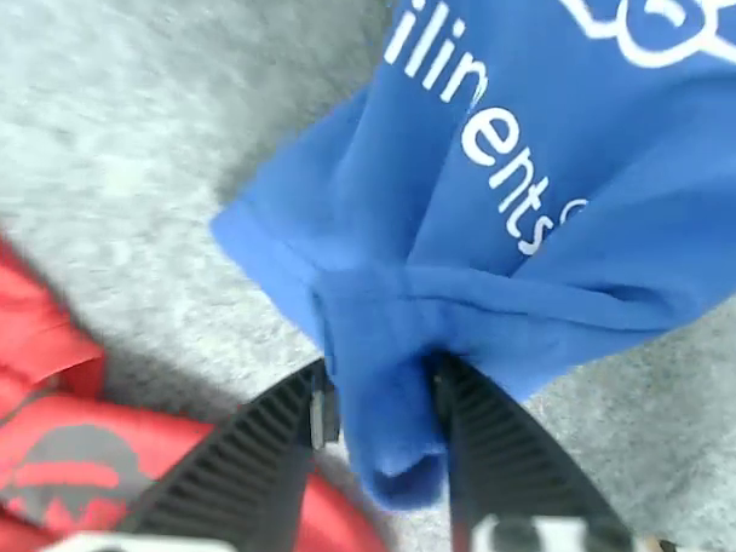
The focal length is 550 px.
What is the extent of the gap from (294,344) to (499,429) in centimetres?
11.3

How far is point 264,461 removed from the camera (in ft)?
0.317

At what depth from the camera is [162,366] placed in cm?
20.5

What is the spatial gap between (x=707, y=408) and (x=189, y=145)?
217 mm

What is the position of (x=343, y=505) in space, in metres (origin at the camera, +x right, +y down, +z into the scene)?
(-0.010, 0.090, 0.214)

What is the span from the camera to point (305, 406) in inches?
4.48

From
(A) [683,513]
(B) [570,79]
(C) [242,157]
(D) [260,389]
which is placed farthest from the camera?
(A) [683,513]

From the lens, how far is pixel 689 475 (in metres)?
0.229

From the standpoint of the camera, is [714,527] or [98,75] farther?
[714,527]

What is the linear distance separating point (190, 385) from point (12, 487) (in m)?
0.065

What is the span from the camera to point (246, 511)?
0.085 meters

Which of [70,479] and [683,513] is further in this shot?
[683,513]

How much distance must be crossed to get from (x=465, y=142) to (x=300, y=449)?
93 millimetres

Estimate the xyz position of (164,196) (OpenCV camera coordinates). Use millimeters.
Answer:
(-67, -26, 180)

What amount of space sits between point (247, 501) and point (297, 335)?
0.115m

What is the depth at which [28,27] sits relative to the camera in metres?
0.159

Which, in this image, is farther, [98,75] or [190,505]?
[98,75]

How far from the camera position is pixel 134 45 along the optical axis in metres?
0.162

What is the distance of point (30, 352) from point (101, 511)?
6.1cm

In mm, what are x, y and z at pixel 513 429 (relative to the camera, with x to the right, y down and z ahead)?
(27, 29, 102)

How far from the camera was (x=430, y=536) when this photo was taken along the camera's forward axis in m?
0.239

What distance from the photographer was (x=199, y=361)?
0.205 metres

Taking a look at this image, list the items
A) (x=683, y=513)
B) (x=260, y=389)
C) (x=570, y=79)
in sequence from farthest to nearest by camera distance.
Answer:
1. (x=683, y=513)
2. (x=260, y=389)
3. (x=570, y=79)
